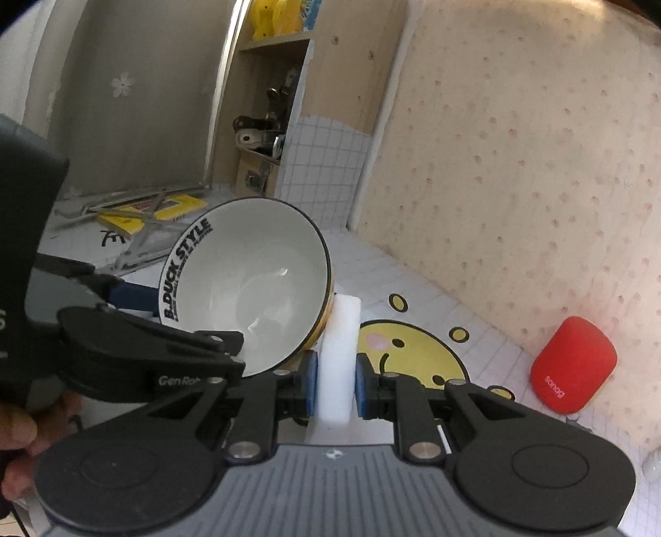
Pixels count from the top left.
Which is nearest the camera out of pixel (x=409, y=417) and the white sponge block at pixel (x=339, y=351)?
Pixel (x=409, y=417)
What is the depth value of pixel (x=249, y=158) in centimeters?
45.4 cm
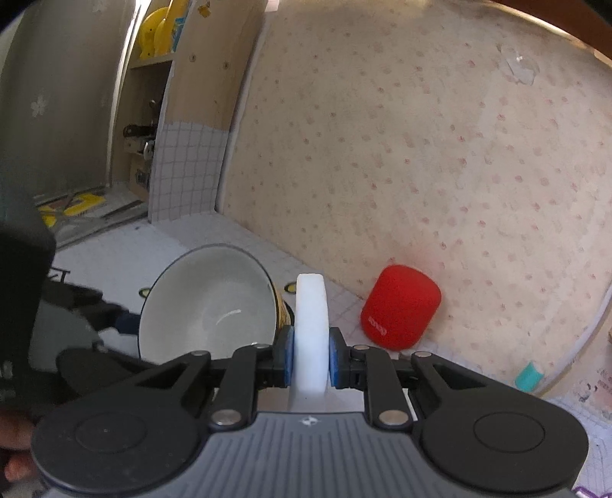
Which is nearest the camera out of pixel (x=300, y=357) and the red speaker at pixel (x=400, y=307)?
Pixel (x=300, y=357)
What is the depth value of the white sponge at pixel (x=312, y=330) in centimeters?
13.0 cm
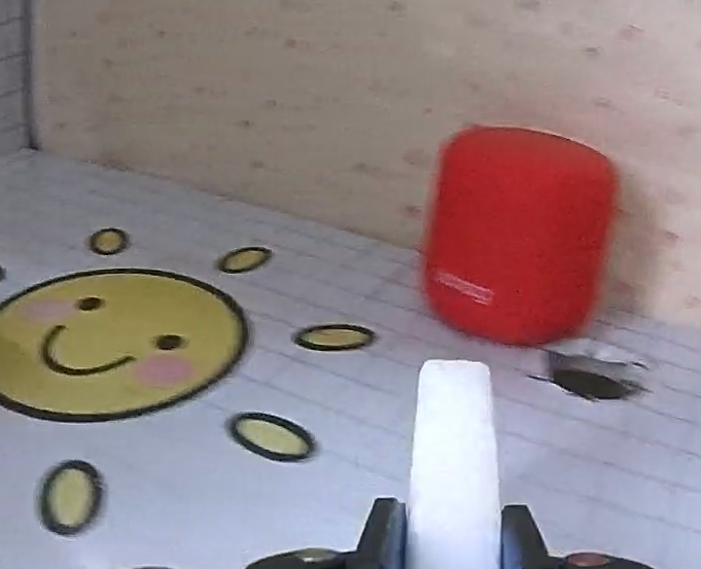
Which is nearest the camera out of the red speaker at pixel (x=517, y=250) and the white sponge at pixel (x=452, y=502)?
The white sponge
What is the depth value of pixel (x=641, y=550) in centimeters?
21.4 cm
